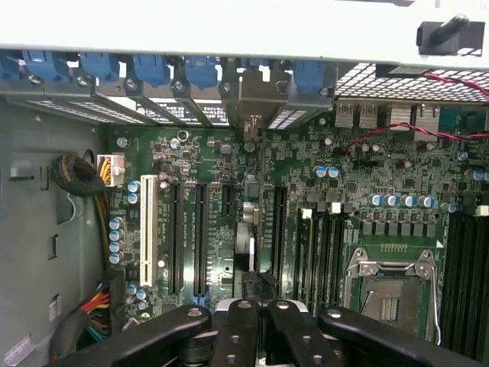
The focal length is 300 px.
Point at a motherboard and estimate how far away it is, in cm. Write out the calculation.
Location: (345, 219)
Opposite edges: (110, 210), (447, 234)
Span in pixels = √((447 − 110)² + (234 − 210)²) = 338 px
True span ≈ 27.4 cm
Depth = focal length × true span / span in pixels = 300 × 27.4 / 338 = 24.3 cm
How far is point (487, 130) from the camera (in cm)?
21.5
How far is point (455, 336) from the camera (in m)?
0.25
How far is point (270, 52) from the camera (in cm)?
8.6
